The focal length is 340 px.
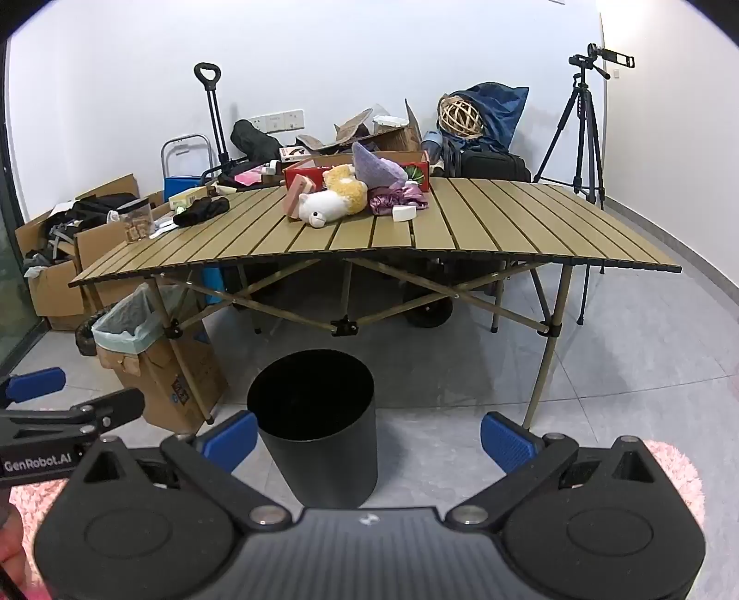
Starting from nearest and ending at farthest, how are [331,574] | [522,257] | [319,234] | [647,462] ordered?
[331,574], [647,462], [522,257], [319,234]

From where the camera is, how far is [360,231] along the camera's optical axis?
521 millimetres

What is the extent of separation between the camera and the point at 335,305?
4.285ft

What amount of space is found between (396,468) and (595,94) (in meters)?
1.79

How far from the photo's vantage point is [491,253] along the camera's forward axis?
437mm

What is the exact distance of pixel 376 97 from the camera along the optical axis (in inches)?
48.17

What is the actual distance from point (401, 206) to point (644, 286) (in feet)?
4.98

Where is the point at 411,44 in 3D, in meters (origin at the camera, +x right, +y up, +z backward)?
(0.169, 1.227, -1.065)

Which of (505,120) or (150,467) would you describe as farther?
(505,120)

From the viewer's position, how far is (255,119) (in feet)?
4.21

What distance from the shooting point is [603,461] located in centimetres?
6.8

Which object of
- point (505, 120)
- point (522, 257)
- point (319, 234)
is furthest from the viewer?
point (505, 120)

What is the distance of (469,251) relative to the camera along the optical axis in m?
0.44

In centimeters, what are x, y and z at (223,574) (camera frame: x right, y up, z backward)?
(-2.2, -3.6, -3.8)

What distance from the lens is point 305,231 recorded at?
542 millimetres

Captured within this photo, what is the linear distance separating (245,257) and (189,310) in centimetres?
40.7

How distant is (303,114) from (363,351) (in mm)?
1079

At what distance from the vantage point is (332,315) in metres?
1.26

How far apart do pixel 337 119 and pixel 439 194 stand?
901 millimetres

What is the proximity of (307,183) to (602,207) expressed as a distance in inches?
53.36

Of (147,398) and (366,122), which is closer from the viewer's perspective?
(147,398)

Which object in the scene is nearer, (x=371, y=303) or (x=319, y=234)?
(x=319, y=234)

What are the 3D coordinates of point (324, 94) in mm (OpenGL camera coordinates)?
(-202, 1039, -1223)
